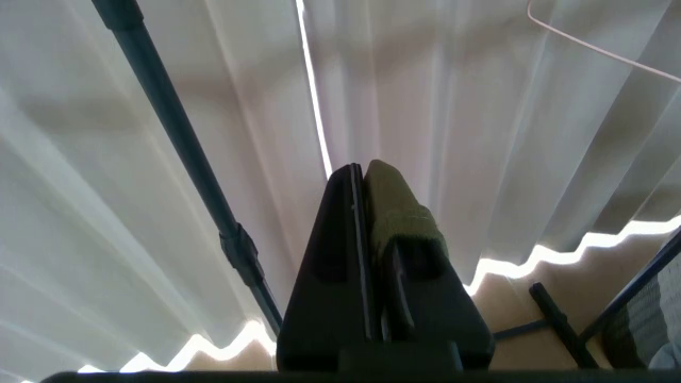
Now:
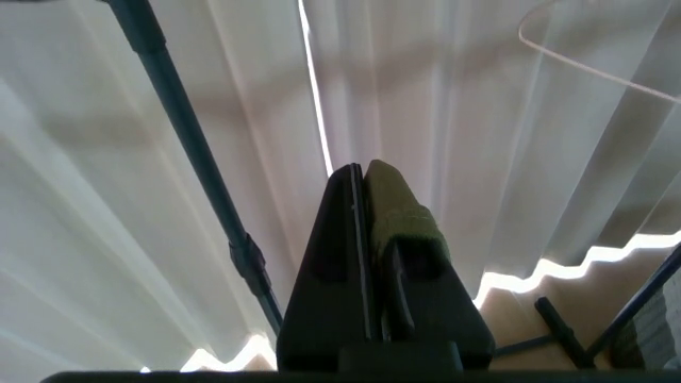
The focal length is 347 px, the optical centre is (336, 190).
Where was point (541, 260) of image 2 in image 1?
[536, 246]
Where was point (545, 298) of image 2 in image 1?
[539, 284]
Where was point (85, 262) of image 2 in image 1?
[76, 249]
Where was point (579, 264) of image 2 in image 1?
[574, 250]
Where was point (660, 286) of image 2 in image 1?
[655, 274]
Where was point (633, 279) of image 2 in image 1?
[628, 265]
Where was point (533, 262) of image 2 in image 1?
[529, 248]
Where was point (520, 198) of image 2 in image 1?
[519, 184]
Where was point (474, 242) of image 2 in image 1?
[470, 228]
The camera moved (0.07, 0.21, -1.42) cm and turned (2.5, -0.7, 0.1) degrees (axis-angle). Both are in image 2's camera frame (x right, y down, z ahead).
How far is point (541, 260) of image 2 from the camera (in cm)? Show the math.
In image 1: (536, 246)
Lens distortion: small
With the camera's turn undone = (536, 246) rotated by (-2.5, 0.7, -0.1) degrees = (543, 262)
Parallax in x = 543 − 541 = 2 px, too small to triangulate
Depth ≈ 102.7 cm
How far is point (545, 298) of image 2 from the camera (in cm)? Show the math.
In image 1: (539, 284)
Lens distortion: small
With the camera's turn undone = (539, 284) rotated by (-2.5, 0.7, -0.1) degrees = (548, 301)
Parallax in x = 548 − 545 = 3 px, too small to triangulate
Depth ≈ 112.2 cm
